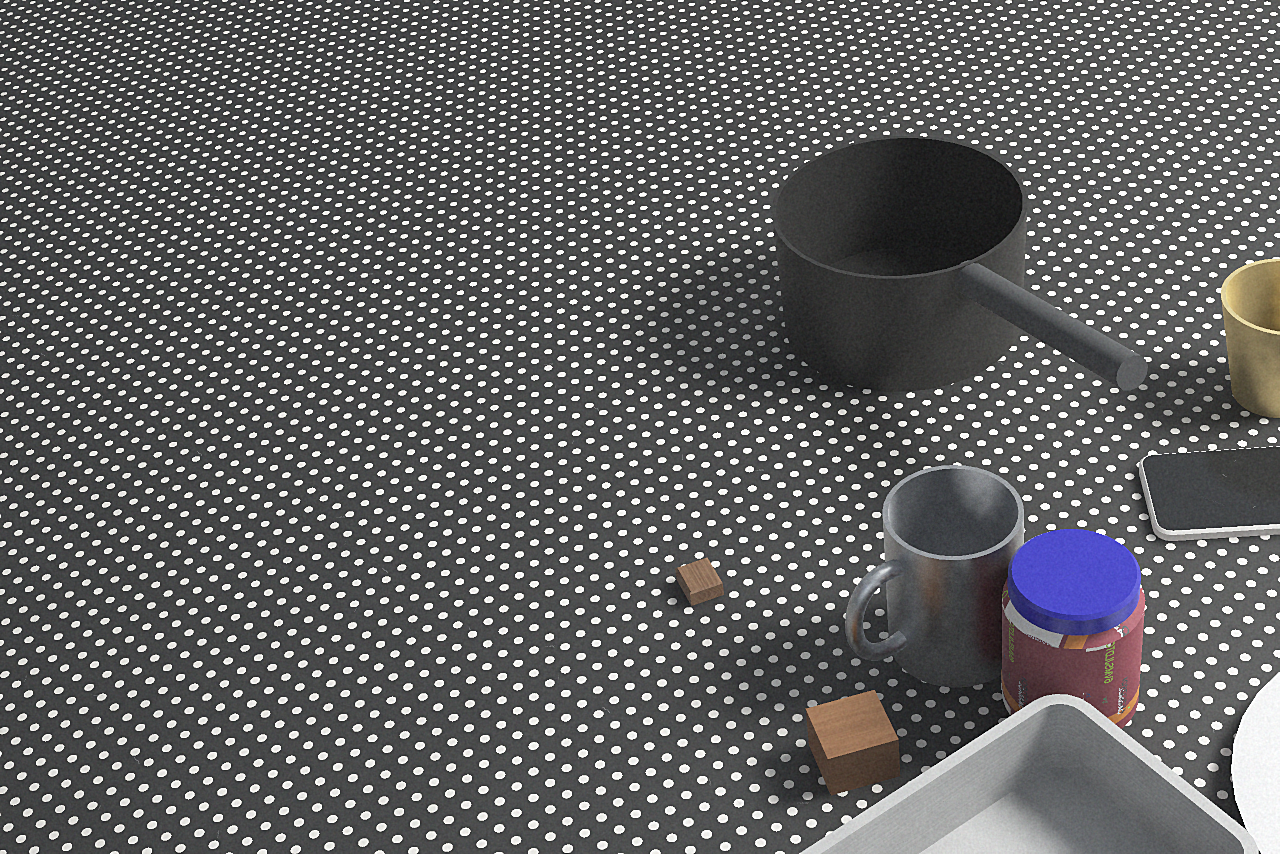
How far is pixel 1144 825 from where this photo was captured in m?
1.017

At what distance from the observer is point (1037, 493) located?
4.023 feet

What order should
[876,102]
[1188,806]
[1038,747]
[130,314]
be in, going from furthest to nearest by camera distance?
[876,102] > [130,314] > [1038,747] > [1188,806]

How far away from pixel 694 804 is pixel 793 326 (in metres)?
0.395

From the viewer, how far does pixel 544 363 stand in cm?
138.6

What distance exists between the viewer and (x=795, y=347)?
4.454 feet

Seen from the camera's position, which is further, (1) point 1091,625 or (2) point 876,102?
(2) point 876,102

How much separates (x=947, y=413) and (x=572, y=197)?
396 mm

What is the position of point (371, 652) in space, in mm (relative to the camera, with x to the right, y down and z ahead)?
(-162, 136, 1187)

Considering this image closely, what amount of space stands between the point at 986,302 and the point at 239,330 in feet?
1.840

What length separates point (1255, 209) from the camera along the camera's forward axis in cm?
142.9

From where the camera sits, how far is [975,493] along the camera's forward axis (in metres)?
1.111

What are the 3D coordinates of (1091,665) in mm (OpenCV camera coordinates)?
(235, 124, 1025)

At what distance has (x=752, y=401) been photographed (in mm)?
1327

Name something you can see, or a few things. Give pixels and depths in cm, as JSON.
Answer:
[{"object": "block", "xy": [853, 742], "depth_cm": 105.1}, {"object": "pot", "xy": [913, 232], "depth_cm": 142.7}]

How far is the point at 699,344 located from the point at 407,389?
8.15 inches

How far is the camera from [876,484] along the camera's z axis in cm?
125.0
